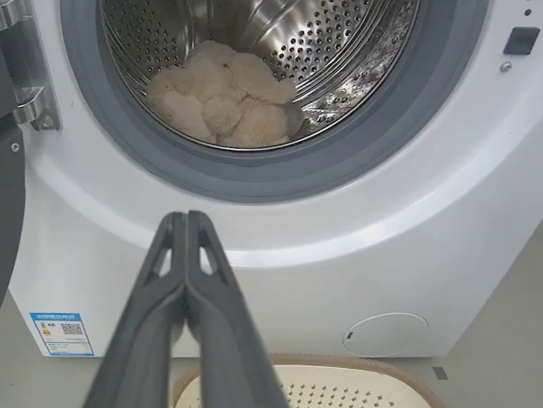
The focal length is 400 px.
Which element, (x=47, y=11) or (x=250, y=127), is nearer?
(x=47, y=11)

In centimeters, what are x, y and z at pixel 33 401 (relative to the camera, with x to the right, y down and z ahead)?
(-34.6, 29.1, 51.8)

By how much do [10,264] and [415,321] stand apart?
19.68 inches

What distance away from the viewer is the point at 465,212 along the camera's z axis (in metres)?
0.443

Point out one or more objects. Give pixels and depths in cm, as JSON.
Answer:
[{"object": "plush", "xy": [223, 100], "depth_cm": 53.7}]

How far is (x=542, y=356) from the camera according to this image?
69.4 cm

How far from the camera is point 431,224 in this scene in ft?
1.473

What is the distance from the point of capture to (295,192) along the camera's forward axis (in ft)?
1.403

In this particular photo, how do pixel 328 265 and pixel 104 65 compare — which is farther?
pixel 328 265

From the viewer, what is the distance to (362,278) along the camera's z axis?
49.3 centimetres

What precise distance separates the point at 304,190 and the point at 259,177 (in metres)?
0.049

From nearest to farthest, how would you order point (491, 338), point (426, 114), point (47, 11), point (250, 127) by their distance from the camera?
point (47, 11)
point (426, 114)
point (250, 127)
point (491, 338)

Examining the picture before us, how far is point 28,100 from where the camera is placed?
0.296m

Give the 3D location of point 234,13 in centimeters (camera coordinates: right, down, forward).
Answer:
(-6.3, -32.1, 65.2)

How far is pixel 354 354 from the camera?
0.611 meters

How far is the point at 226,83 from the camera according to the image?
1.773 feet

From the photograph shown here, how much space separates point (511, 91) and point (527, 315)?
52.4 centimetres

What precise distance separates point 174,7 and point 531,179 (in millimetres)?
535
